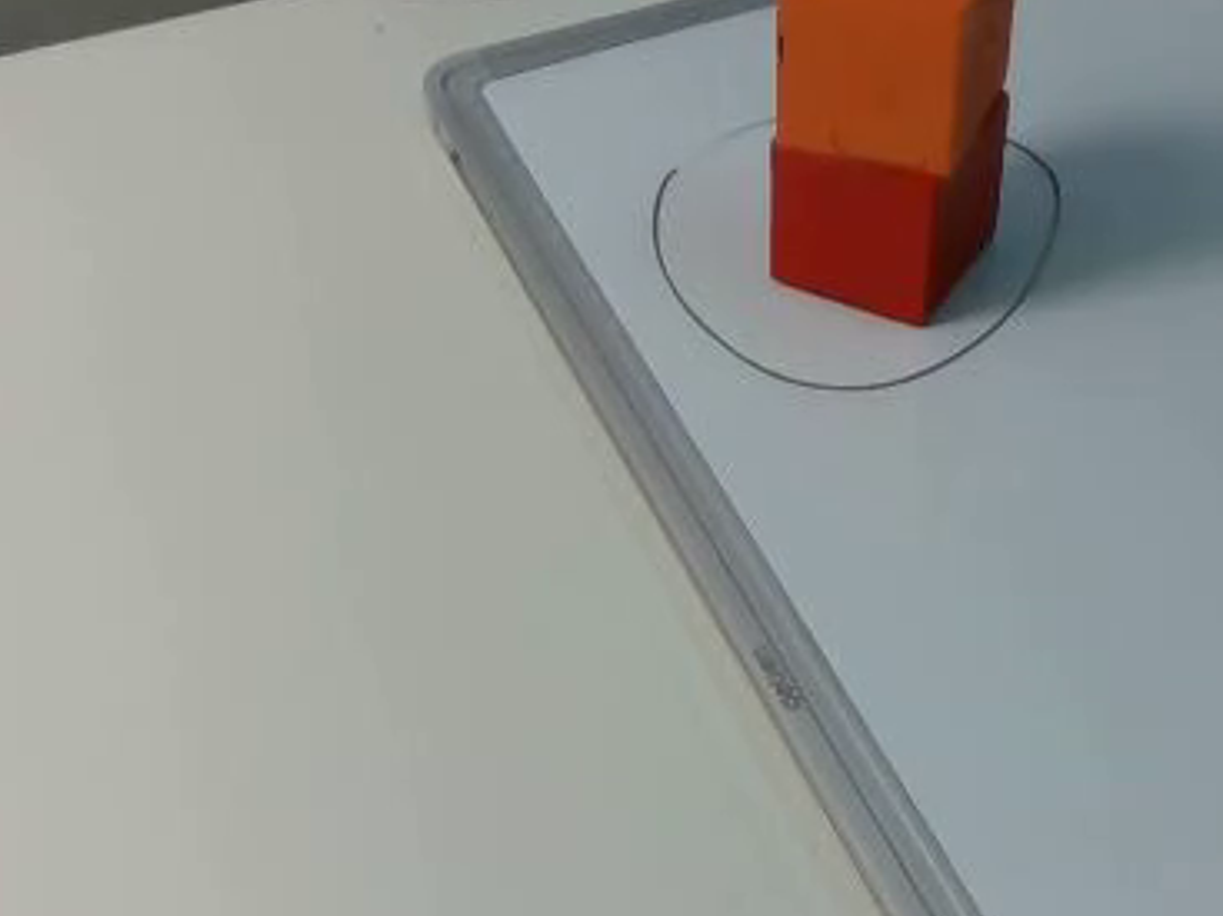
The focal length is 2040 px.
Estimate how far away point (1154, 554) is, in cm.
52.0
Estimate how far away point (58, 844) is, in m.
0.48
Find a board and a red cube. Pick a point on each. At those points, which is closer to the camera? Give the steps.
Board: pixel (1188, 631), depth: about 50.3 cm
Red cube: pixel (878, 234), depth: about 56.7 cm
Comparison: 50.3 < 56.7
Answer: board
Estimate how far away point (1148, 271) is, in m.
0.59
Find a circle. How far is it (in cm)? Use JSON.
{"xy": [794, 334], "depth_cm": 58.5}
